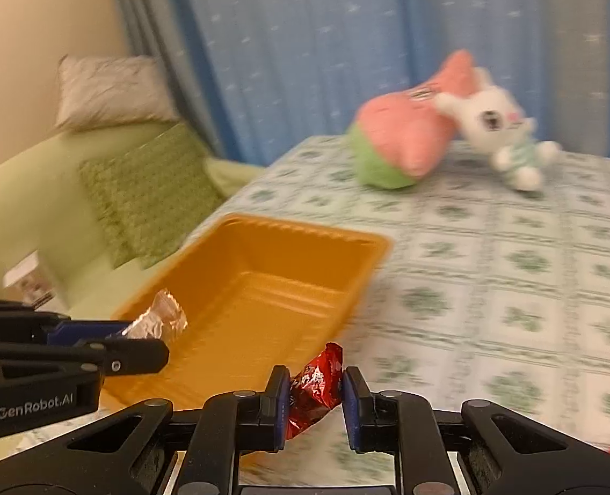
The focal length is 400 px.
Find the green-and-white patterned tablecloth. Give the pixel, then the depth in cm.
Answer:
(558, 285), 36.2 cm

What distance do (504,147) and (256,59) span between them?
92.1cm

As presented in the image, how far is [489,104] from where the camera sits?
49.6 cm

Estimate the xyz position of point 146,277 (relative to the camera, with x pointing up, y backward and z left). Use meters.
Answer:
(-0.085, -1.157, 0.483)

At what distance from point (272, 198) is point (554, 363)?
1.566 feet

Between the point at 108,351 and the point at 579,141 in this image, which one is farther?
the point at 579,141

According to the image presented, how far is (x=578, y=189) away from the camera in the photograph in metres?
0.510

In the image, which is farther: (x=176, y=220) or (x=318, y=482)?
(x=176, y=220)

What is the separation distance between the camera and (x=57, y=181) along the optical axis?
1.122 meters

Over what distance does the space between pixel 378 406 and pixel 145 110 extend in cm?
141.2

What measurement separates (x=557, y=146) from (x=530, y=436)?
0.589 metres

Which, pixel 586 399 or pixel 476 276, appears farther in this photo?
pixel 476 276

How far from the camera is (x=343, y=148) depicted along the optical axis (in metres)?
0.775

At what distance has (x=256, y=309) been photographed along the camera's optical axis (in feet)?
1.421

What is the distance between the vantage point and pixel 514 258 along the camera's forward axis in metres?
0.412

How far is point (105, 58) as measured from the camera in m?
1.302

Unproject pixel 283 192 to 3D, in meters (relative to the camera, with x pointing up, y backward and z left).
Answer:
(0.090, -0.651, 0.034)

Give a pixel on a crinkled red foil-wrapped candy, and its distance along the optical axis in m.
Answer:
(314, 390), 0.131 m

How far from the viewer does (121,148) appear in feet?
4.077
